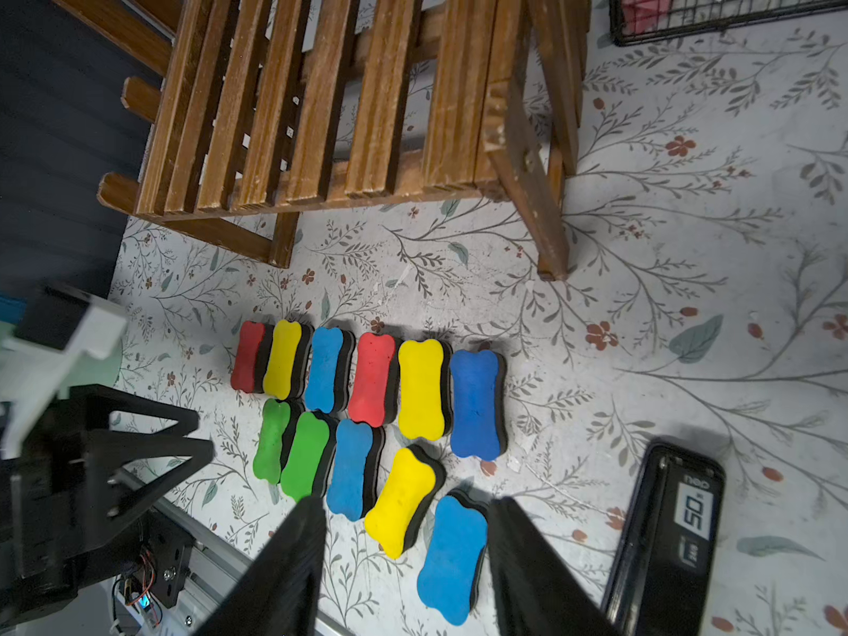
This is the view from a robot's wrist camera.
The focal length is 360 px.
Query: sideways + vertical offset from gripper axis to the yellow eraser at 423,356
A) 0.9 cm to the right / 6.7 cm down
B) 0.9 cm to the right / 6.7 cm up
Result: A
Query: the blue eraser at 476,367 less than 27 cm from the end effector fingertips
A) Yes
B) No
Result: A
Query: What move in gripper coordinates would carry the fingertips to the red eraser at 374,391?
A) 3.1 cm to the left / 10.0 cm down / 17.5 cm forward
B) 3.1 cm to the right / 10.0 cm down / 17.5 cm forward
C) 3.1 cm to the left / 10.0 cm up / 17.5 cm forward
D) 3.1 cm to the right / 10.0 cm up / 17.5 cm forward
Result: A
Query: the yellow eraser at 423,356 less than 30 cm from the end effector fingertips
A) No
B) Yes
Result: B
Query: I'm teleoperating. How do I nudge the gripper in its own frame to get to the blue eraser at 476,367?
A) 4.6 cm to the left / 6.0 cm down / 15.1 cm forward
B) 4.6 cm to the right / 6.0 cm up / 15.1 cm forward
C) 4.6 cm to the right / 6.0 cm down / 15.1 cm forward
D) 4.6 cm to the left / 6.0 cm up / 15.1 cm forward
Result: C
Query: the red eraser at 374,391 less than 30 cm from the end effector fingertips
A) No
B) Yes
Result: B
